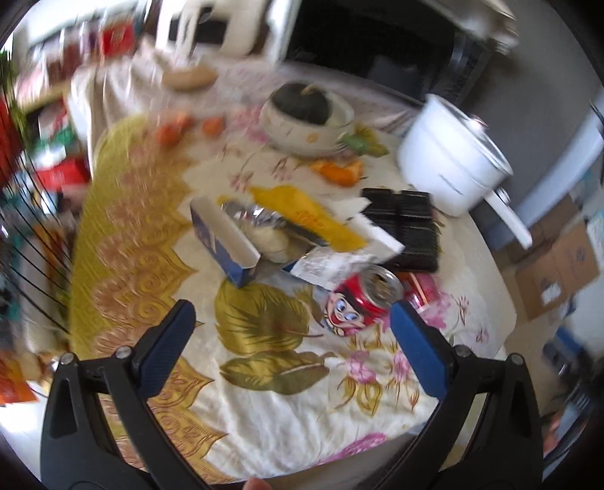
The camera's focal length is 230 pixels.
1. Which is farther out, the floral tablecloth located at (287, 395) or the point at (333, 145)?
the point at (333, 145)
2. Work out how far the upright red can located at (358, 301) is from the floral tablecloth located at (287, 395). (Unit: centimetres)
12.2cm
3. From the camera, how far is the upright red can located at (358, 301), in centimetres?
19.2cm
4. Kindly provide the distance between the point at (427, 145) and the point at (333, 145). (Unit: centimetres)
18.4cm
5. How far does the camera sit from the point at (427, 145), in centimetres?
35.3cm
6. How far does the camera sit from the point at (235, 190), in centimetres?
31.3cm
7. I'd like to know the distance between the point at (172, 196) and the point at (235, 190). (Unit: centimetres)
8.9cm
